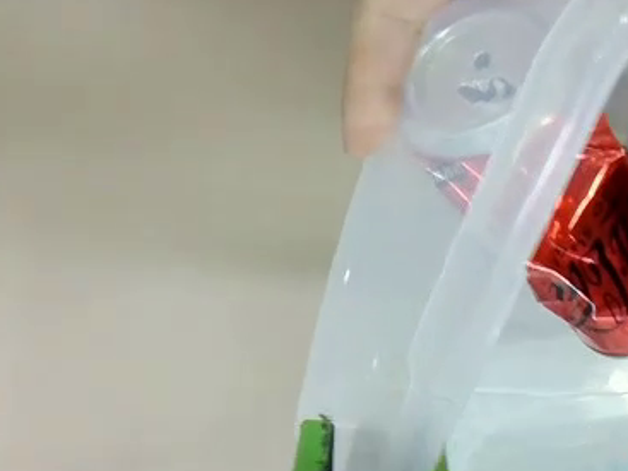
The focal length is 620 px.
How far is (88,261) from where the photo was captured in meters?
0.356

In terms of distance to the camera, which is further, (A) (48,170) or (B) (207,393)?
(B) (207,393)

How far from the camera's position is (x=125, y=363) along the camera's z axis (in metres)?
0.399

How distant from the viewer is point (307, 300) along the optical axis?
42.5 cm

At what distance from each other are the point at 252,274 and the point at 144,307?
0.239 ft

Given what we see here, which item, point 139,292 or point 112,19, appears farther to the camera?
point 139,292

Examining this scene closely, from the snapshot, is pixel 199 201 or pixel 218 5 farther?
pixel 199 201

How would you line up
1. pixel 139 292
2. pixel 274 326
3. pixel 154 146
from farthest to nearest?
1. pixel 274 326
2. pixel 139 292
3. pixel 154 146

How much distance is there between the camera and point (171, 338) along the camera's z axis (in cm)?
40.2

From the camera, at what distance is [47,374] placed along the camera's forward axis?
1.248ft

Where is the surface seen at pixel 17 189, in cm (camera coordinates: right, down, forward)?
(-16.6, -2.9, 32.2)

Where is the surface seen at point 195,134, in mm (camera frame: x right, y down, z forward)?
(-66, -58, 344)

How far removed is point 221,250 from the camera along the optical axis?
385 millimetres

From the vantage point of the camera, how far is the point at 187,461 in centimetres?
46.0

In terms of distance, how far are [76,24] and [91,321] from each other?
183 millimetres

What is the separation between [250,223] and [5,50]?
0.179m

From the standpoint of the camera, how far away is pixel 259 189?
1.228 ft

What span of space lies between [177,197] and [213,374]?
139mm

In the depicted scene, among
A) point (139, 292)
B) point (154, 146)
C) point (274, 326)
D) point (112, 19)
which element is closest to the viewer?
point (112, 19)

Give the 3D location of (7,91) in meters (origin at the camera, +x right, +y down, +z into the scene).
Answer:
(-0.161, -0.080, 0.296)

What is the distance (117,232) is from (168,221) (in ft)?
0.103

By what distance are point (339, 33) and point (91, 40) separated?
137 mm

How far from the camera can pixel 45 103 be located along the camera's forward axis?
1.006 feet
